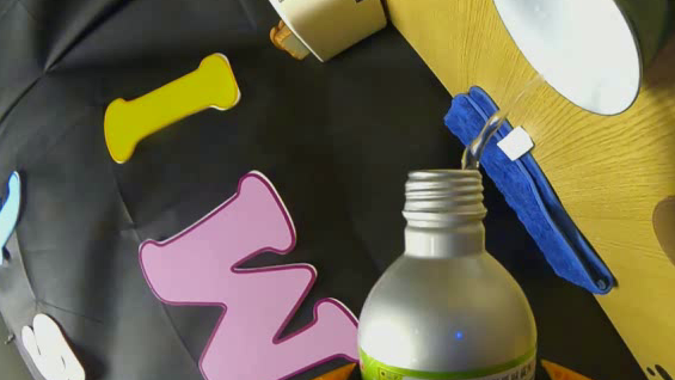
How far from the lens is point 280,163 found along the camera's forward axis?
678mm

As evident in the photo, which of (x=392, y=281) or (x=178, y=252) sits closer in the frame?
(x=392, y=281)

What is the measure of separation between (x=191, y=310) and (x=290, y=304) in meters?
0.20

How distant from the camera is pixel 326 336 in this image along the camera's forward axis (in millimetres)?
536

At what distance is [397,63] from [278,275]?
18.26 inches

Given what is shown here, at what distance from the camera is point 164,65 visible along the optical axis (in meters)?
0.85

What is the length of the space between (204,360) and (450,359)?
24.99 inches

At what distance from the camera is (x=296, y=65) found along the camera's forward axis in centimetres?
71.8

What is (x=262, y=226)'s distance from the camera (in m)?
0.63

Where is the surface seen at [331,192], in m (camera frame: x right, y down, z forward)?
(-0.011, 0.006, 0.635)

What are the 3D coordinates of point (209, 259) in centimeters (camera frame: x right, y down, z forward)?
(-22.8, 13.2, 63.4)

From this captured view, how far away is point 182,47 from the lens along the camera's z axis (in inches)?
33.08

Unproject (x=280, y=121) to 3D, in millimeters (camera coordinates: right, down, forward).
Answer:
(-111, -142, 698)

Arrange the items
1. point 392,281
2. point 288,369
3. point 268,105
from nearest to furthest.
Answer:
point 392,281 < point 288,369 < point 268,105

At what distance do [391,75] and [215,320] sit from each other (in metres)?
0.57

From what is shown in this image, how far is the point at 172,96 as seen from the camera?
32.08 inches

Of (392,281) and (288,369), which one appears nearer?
(392,281)

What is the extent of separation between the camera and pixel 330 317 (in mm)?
542

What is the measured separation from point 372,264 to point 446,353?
493mm

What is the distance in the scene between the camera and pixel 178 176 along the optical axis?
73.0 centimetres

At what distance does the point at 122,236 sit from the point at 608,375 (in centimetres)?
97.3

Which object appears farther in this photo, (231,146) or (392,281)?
(231,146)

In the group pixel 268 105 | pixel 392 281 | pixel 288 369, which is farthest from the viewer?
pixel 268 105
